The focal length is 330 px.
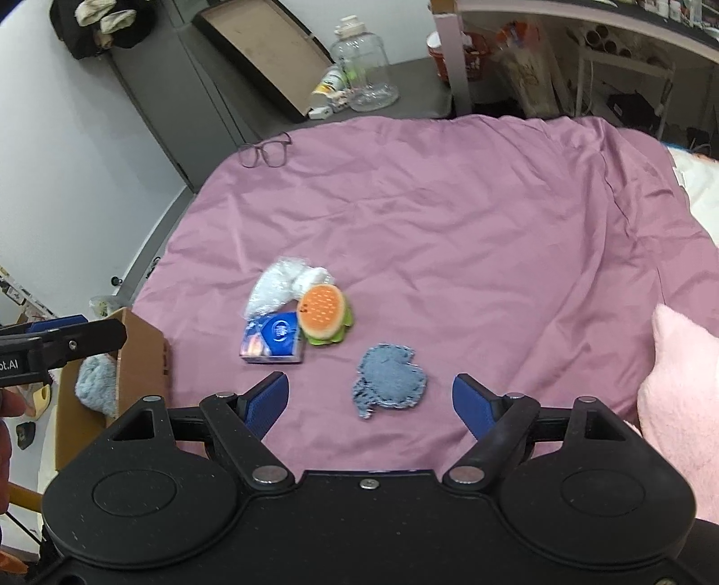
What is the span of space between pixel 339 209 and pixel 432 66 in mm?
644

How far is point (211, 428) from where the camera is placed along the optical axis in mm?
72

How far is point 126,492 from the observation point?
0.041 m

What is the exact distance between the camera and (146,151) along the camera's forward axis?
49.69 inches

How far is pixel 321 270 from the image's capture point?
0.370m

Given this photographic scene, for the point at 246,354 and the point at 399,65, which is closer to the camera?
the point at 246,354

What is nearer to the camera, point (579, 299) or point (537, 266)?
point (579, 299)

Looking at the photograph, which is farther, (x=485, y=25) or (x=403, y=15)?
(x=403, y=15)

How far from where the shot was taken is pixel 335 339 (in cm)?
32.8

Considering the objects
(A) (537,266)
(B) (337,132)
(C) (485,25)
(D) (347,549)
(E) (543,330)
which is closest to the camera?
(D) (347,549)

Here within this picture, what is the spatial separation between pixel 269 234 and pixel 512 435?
0.454 m

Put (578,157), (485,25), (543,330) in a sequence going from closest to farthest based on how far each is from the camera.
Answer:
(543,330), (578,157), (485,25)

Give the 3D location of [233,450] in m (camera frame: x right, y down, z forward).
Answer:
(-0.029, 0.033, 0.063)

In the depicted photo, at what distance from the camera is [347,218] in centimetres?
43.8

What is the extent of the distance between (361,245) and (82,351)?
323 mm

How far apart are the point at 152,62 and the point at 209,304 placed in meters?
1.302

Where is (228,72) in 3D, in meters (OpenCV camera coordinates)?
(-0.338, -0.538, 0.621)

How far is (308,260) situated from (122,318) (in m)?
0.253

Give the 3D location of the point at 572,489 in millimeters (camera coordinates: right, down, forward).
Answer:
(38, 36, 46)

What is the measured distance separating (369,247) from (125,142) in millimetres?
1507

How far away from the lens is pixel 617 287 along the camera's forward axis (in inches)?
11.14

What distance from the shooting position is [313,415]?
30.2 cm

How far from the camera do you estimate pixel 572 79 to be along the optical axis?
615 millimetres
